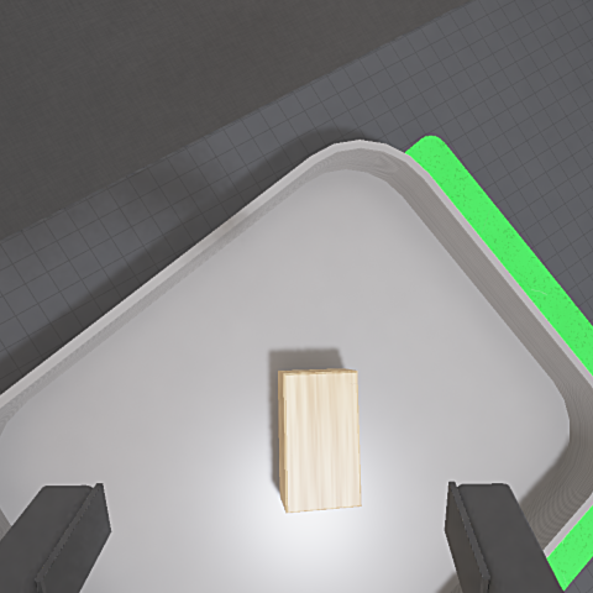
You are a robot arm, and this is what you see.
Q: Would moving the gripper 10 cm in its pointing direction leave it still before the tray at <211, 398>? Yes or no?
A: yes
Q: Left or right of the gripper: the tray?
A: left
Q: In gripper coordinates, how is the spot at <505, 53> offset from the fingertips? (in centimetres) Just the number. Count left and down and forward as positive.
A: [-14.4, -12.4, 32.7]
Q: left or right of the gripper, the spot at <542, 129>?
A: right
